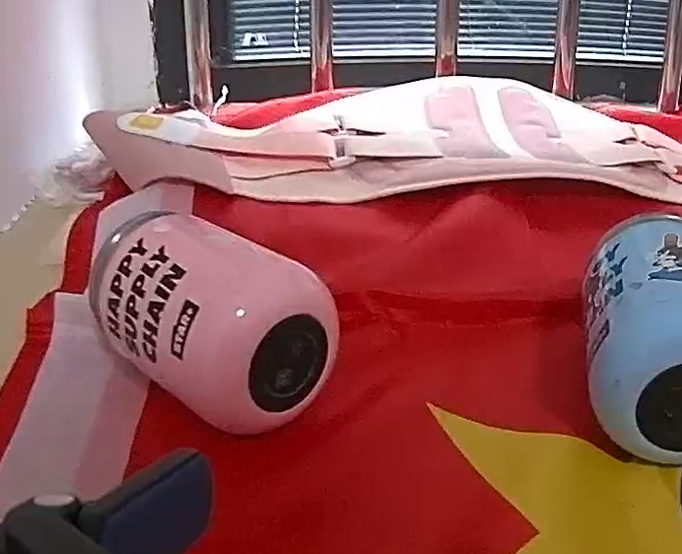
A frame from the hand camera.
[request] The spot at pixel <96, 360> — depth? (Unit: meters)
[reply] Roughly 0.390 meters.
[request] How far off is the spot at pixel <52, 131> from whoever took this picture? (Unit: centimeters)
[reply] Roughly 68.3 centimeters.
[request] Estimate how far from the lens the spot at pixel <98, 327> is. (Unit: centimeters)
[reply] Roughly 40.8 centimeters.
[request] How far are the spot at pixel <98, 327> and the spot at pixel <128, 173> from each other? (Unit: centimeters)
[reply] Roughly 20.9 centimeters.
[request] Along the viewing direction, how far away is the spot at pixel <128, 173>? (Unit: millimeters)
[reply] Roughly 581 millimeters.
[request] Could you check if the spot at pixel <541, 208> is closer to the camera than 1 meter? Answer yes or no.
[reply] Yes.
